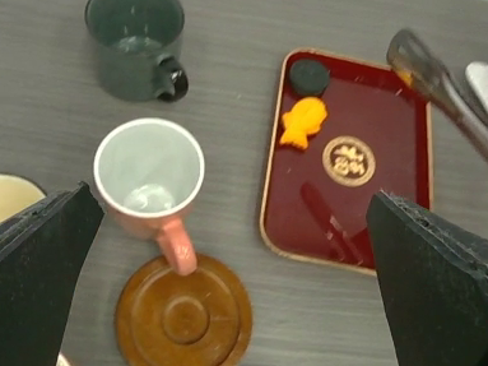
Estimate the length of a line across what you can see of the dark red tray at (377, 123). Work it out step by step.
Physical size ~ 16.7 cm
Opposite edges: (270, 150), (431, 174)
Apparent size = sqrt((431 - 270)**2 + (174 - 150)**2) = 163 px
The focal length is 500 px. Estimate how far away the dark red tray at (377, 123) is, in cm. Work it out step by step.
Depth = focal length * physical size / apparent size = 500 * 16.7 / 163 = 51.2 cm
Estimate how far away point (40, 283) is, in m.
0.113
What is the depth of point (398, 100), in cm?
56.7
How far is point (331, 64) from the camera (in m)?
0.565
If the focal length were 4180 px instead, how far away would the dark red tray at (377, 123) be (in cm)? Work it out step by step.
Depth = focal length * physical size / apparent size = 4180 * 16.7 / 163 = 428.3 cm
